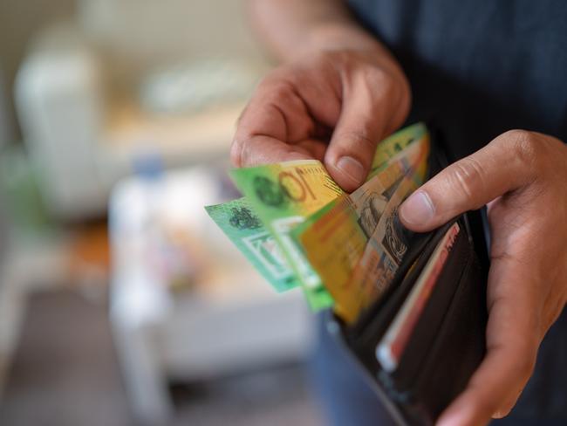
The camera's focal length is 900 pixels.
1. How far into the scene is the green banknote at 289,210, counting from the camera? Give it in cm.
The green banknote at 289,210 sits about 43 cm away.
